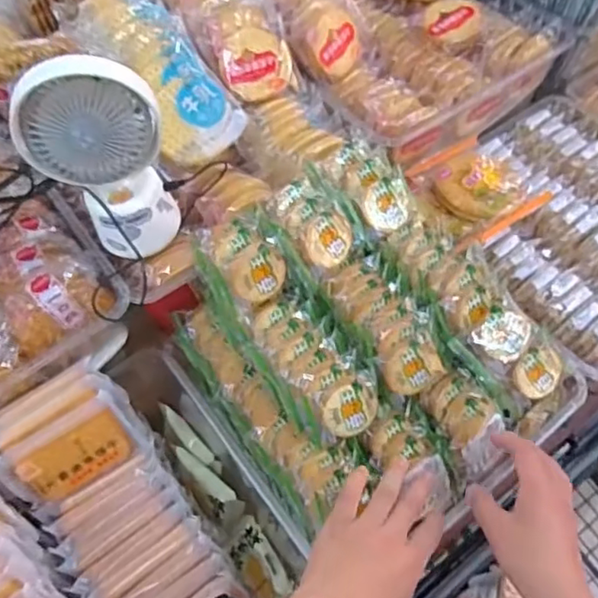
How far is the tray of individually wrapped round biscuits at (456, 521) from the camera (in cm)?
52.4
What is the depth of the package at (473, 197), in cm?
66.4
